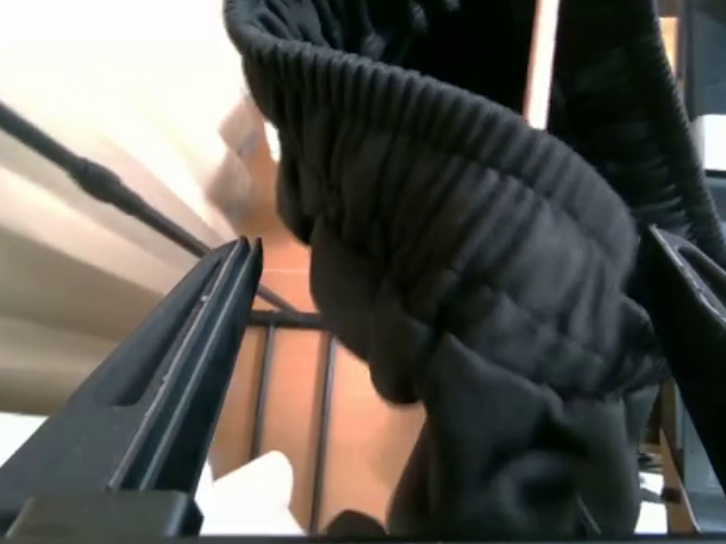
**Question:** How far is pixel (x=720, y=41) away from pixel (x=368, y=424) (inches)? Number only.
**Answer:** 42.5

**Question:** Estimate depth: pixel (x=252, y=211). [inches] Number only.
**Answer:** 58.2

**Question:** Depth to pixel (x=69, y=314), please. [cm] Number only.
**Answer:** 89.5

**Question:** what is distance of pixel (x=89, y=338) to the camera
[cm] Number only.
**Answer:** 94.0

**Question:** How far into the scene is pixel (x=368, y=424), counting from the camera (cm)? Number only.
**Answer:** 126.6

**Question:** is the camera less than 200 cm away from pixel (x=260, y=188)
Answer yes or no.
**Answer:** Yes

